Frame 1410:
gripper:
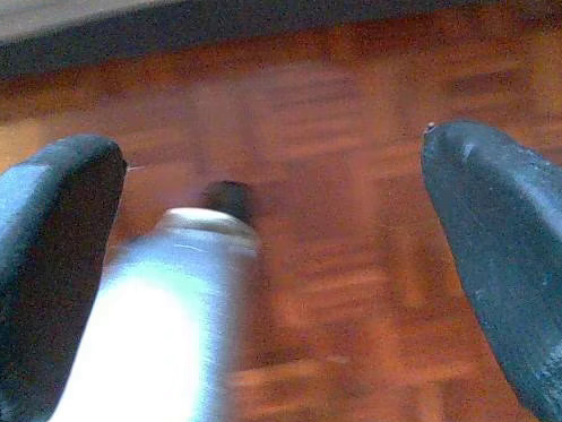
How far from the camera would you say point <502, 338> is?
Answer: 3.0 inches
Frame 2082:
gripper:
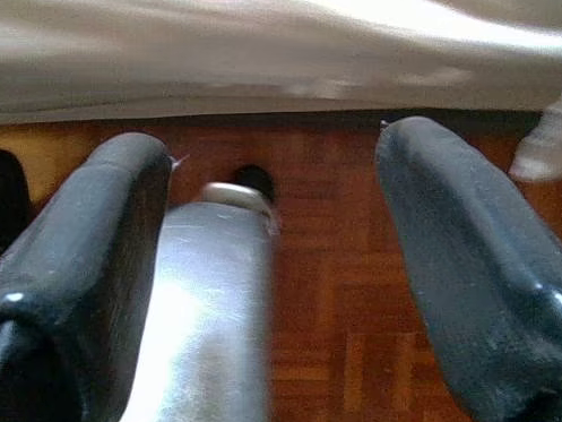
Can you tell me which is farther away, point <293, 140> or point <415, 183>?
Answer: point <293, 140>
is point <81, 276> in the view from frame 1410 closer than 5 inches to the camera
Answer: yes
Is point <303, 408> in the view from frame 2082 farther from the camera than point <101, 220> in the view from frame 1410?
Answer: yes
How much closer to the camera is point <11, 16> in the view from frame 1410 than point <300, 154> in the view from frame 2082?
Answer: 11.7 inches
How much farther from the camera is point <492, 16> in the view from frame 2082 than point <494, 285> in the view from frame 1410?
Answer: 6.4 inches
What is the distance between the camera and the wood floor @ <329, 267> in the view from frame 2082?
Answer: 27.8 inches
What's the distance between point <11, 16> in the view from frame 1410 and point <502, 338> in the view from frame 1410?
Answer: 17.2 inches
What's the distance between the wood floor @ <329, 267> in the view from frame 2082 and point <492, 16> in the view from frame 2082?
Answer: 19.8 inches
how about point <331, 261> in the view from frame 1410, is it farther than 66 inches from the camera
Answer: no
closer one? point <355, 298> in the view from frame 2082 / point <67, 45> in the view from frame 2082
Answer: point <67, 45> in the view from frame 2082
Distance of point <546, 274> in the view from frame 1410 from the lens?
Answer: 2.5 inches
